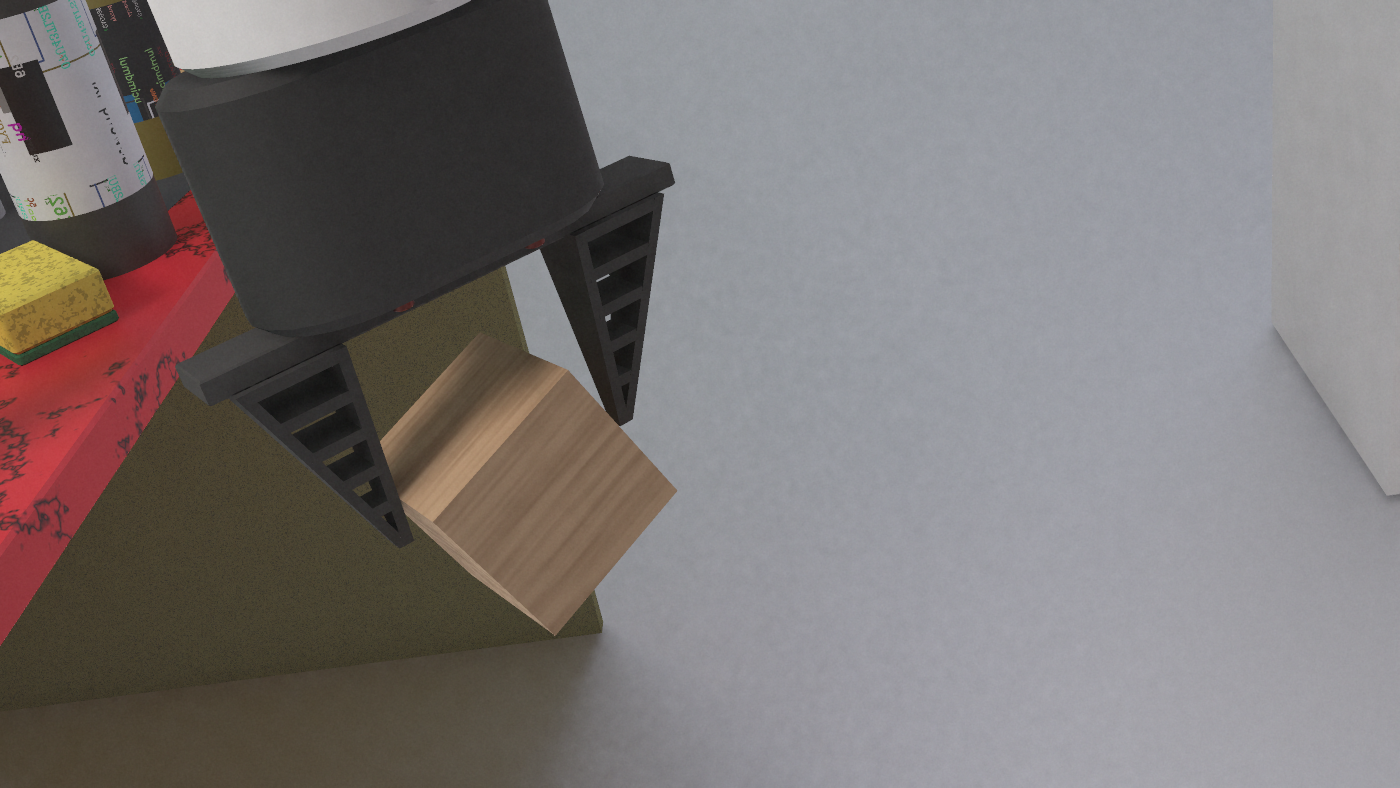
Which is closer to the camera if you compare the cube at (x=523, y=478) and the surface at (x=1386, y=702)?
Options: the cube at (x=523, y=478) | the surface at (x=1386, y=702)
=> the cube at (x=523, y=478)
How far does the camera sit from the surface at (x=486, y=599)?
Options: 8.5 ft | 3.6 ft | 5.6 ft | 13.1 ft
=> 5.6 ft
Which is closer to the camera if you compare the surface at (x=541, y=567) and the surface at (x=1356, y=589)?
Options: the surface at (x=1356, y=589) | the surface at (x=541, y=567)
=> the surface at (x=541, y=567)
Check which of the surface at (x=544, y=587) and the surface at (x=530, y=628) is farther from the camera.
Options: the surface at (x=544, y=587) | the surface at (x=530, y=628)
=> the surface at (x=530, y=628)
Depth to the surface at (x=1078, y=370), please.
Options: 6.6 ft | 12.4 ft
=> 6.6 ft
How far is it from the cube at (x=523, y=478) over to the surface at (x=530, y=628)?
Options: 7.0 ft | 4.6 ft | 3.0 ft
=> 4.6 ft
